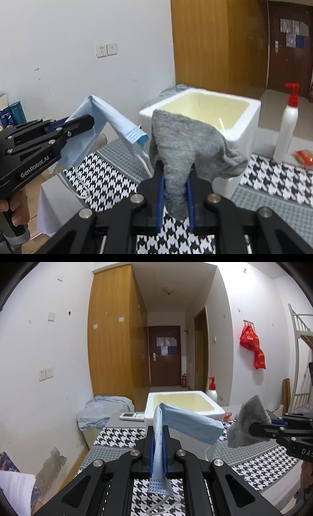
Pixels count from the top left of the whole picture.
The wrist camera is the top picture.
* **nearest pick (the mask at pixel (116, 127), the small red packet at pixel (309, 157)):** mask
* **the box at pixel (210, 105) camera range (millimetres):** 369
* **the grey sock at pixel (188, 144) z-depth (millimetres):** 111
